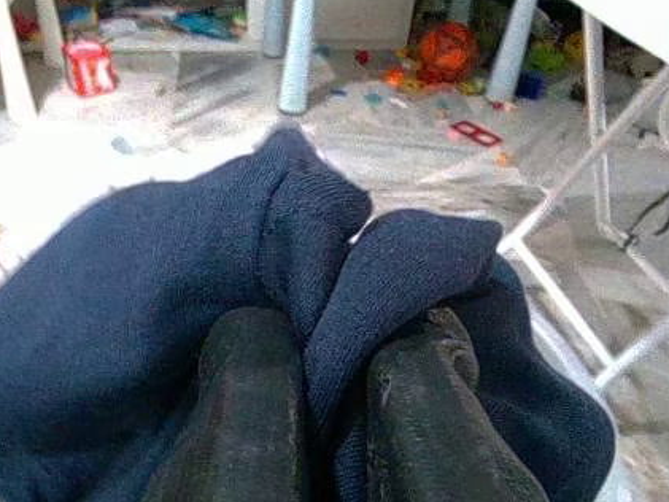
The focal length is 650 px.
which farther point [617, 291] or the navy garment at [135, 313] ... Point [617, 291].
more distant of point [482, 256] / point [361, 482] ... Point [482, 256].
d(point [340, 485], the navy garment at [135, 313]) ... 42 mm.
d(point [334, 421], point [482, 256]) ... 37 mm.
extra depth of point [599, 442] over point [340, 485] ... 46 mm.
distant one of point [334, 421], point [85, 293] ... Point [85, 293].
